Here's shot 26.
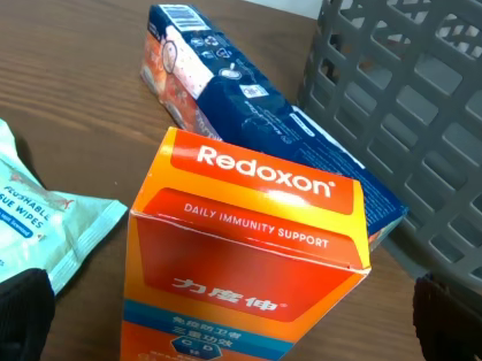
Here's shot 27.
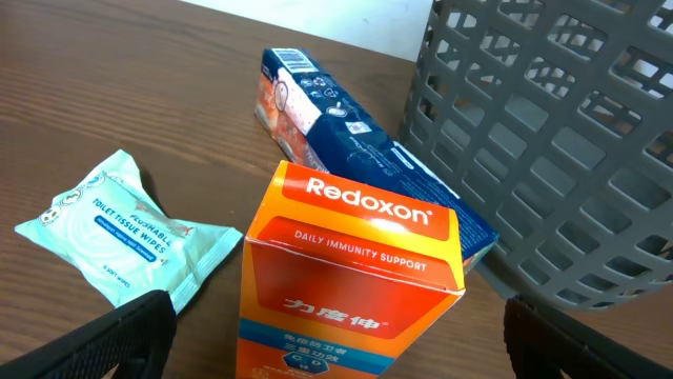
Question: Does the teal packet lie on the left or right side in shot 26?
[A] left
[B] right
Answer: [A]

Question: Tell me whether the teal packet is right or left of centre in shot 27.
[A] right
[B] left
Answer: [B]

